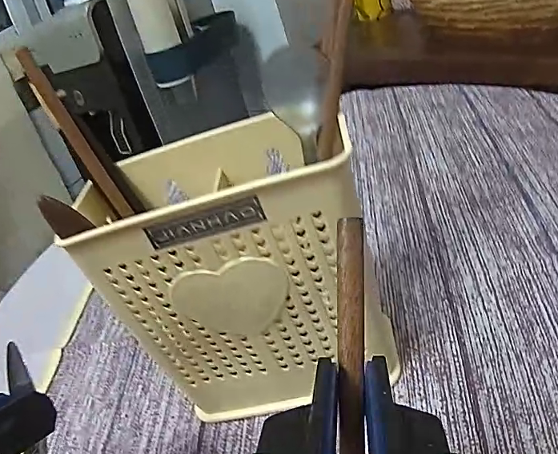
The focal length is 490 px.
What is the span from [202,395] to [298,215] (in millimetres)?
144

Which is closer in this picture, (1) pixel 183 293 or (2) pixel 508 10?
(1) pixel 183 293

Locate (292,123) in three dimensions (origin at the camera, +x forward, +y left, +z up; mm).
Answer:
(231, -6, 49)

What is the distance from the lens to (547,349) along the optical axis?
0.832 feet

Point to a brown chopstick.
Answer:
(351, 284)

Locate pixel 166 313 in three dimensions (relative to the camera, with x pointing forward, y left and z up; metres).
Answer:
(0.239, 0.057, -0.042)

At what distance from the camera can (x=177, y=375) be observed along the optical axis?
27.4cm

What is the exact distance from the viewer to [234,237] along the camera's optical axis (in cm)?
21.1

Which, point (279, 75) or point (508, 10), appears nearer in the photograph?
point (279, 75)

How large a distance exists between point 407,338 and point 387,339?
0.031 metres

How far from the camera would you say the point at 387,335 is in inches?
11.00

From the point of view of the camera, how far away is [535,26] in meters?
0.615

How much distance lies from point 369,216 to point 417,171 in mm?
77

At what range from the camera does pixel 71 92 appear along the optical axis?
0.906m

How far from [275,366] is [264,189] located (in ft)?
0.375

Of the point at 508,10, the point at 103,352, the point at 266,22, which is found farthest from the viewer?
the point at 266,22

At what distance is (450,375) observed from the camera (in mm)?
266

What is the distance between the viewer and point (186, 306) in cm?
23.5
